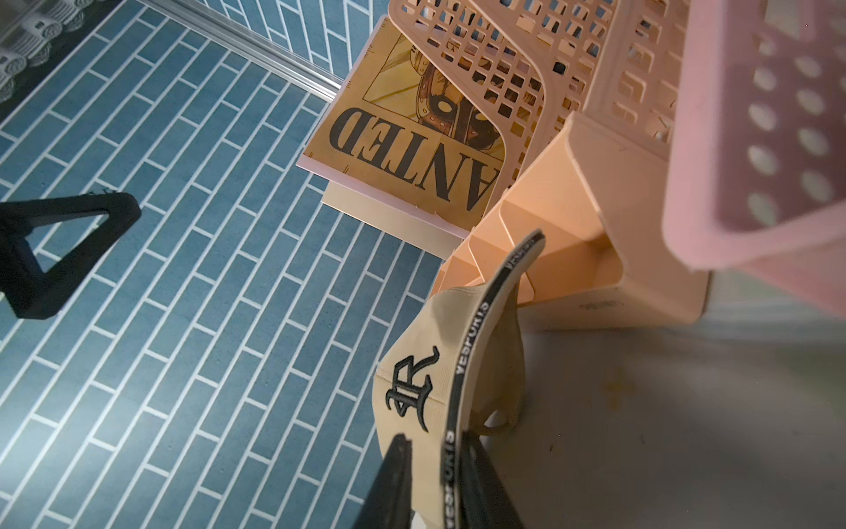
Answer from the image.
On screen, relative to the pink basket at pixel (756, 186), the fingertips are lower.
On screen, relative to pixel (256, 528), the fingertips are higher.
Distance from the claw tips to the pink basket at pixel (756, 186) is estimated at 10.5 cm.
